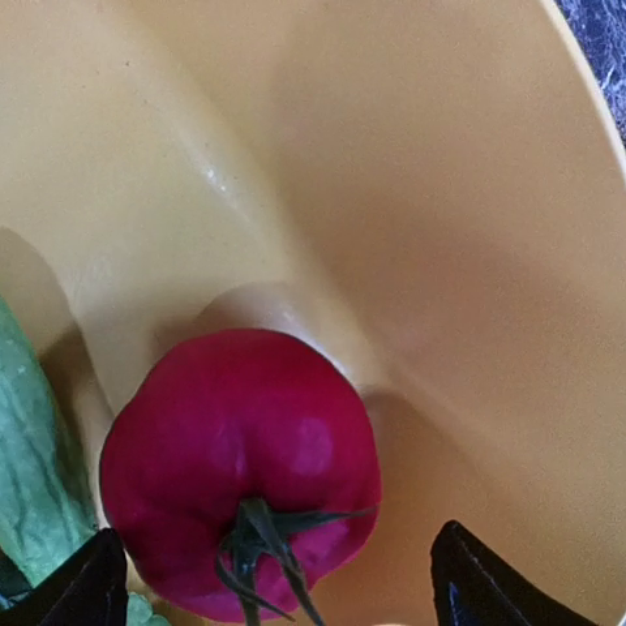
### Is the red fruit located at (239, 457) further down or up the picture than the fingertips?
Up.

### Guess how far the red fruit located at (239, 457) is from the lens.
9.2 centimetres.

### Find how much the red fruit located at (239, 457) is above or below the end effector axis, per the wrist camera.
Up: 2.2 centimetres.

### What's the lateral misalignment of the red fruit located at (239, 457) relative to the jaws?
Left: 0.9 centimetres.

